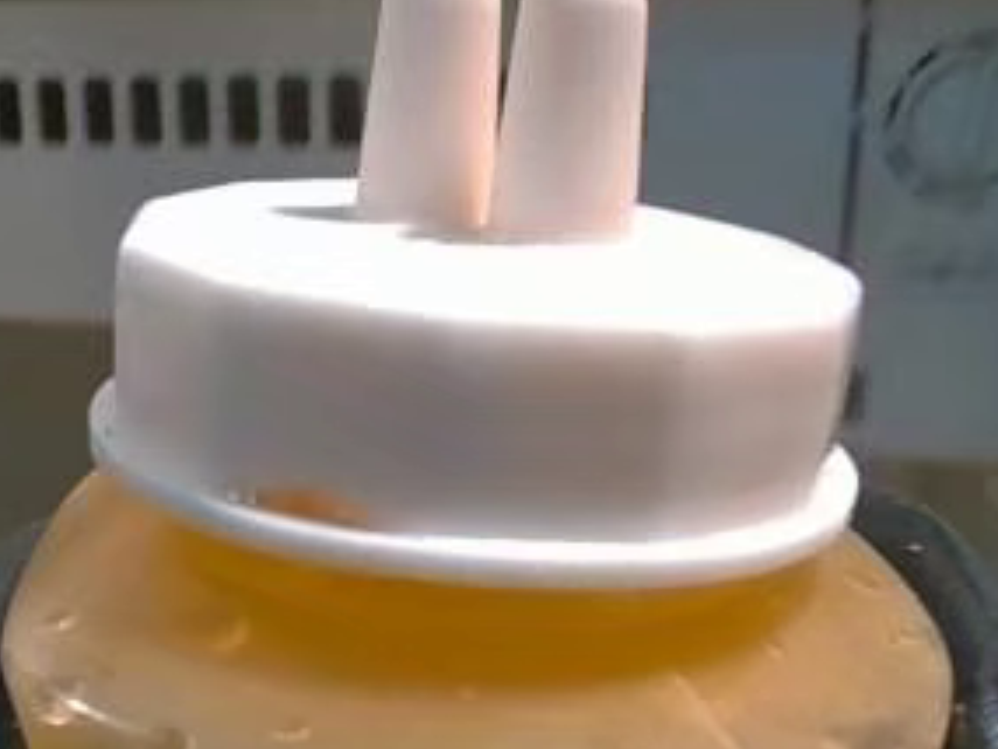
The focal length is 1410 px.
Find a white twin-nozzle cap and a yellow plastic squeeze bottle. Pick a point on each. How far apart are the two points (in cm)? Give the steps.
White twin-nozzle cap: at (474, 365), depth ≈ 5.6 cm
Yellow plastic squeeze bottle: at (481, 705), depth ≈ 5.9 cm
Gap across the image ≈ 1.4 cm
Depth gap = 5.9 − 5.6 = 0.3 cm
Distance = √(gap across the image² + depth gap²) = √(1.4² + 0.3²) = 1.4 cm
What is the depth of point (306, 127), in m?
0.37
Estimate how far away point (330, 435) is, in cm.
5.8
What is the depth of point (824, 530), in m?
0.06
